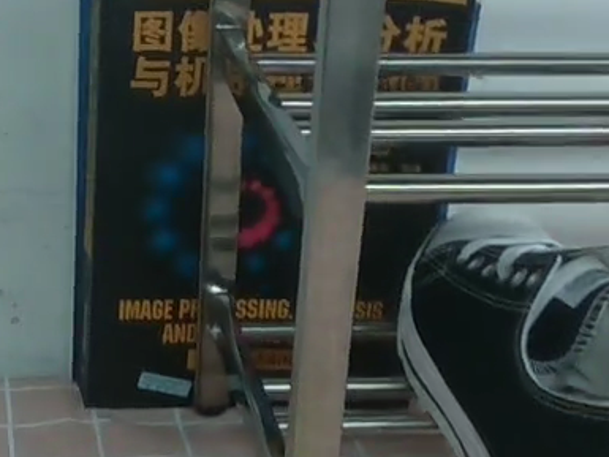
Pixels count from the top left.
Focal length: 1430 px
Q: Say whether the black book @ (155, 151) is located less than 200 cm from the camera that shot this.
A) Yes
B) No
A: A
